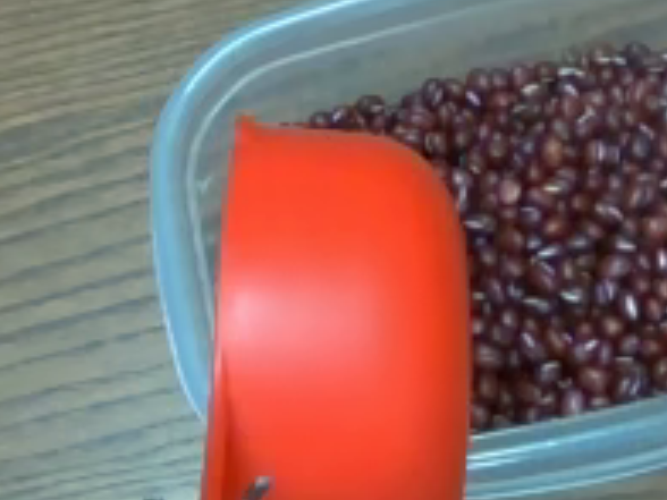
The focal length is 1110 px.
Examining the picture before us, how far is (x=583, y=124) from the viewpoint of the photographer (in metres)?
0.283

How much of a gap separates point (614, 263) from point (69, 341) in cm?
15.5

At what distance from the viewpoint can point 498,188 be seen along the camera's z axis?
27.6 cm

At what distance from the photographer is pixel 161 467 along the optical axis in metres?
0.309

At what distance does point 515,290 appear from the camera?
265 mm

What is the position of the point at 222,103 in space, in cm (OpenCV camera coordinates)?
(-2.7, -3.6, 26.5)

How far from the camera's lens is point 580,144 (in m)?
0.280

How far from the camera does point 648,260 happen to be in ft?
0.879

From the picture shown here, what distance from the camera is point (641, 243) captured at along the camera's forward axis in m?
0.269

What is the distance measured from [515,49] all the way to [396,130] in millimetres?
36

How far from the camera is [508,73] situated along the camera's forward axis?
0.289 meters

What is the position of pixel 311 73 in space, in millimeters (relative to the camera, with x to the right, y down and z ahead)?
(-6, -44, 274)

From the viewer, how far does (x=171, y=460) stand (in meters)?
0.310

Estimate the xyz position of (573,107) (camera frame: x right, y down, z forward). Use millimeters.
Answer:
(60, -37, 285)
